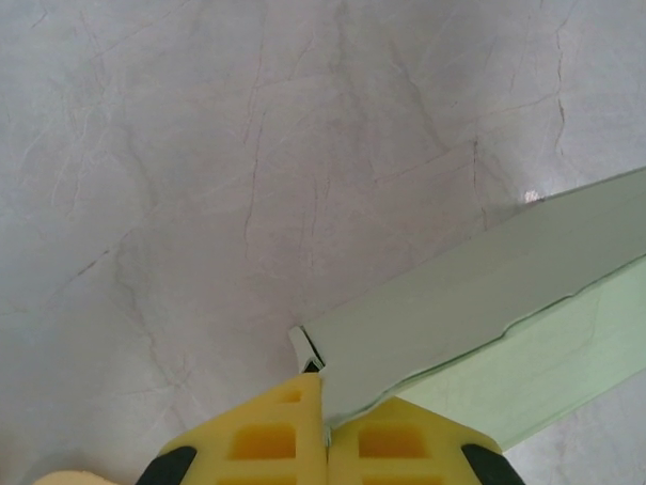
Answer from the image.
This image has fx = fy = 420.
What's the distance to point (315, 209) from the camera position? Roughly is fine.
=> 8 in
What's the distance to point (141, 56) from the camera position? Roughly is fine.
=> 8 in
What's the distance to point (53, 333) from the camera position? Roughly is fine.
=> 7 in
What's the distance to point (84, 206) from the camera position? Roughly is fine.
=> 8 in
